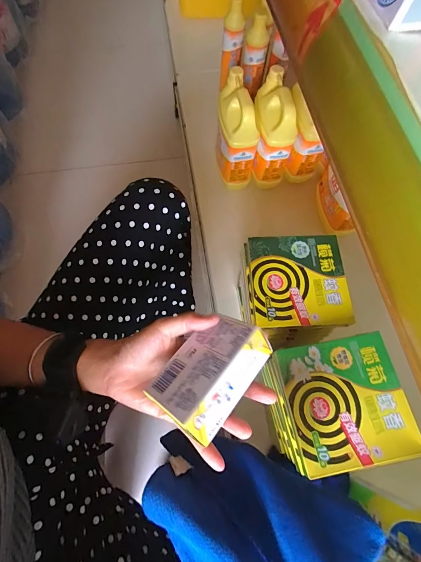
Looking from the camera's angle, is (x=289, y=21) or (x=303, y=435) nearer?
(x=289, y=21)

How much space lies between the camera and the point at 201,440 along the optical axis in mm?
226

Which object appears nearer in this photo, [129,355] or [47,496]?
[129,355]

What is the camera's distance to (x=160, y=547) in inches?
14.93

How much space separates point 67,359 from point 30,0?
5.010ft

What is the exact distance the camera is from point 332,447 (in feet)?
1.091

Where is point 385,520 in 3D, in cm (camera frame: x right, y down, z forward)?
(24.1, 33.0, 41.1)

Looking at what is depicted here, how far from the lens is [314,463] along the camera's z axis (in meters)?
0.325

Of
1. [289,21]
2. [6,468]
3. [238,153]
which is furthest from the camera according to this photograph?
[238,153]

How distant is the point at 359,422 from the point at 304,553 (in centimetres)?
16.8

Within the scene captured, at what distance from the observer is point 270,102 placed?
0.596 metres

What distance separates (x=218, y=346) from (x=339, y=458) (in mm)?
208

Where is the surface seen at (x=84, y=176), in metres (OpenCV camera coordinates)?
(-0.421, -0.348, 0.980)

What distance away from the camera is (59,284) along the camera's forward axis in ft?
1.327

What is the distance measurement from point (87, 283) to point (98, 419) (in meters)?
0.197

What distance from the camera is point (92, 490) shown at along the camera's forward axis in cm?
37.2

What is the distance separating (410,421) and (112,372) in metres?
0.337

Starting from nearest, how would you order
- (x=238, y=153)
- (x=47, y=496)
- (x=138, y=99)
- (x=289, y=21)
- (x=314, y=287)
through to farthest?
1. (x=289, y=21)
2. (x=47, y=496)
3. (x=314, y=287)
4. (x=238, y=153)
5. (x=138, y=99)

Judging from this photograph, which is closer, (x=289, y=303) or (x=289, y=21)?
(x=289, y=21)

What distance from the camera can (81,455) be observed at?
375 mm

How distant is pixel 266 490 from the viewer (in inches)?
9.89

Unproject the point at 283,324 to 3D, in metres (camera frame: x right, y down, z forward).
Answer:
(0.101, 0.060, 0.407)

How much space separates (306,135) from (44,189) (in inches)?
32.31
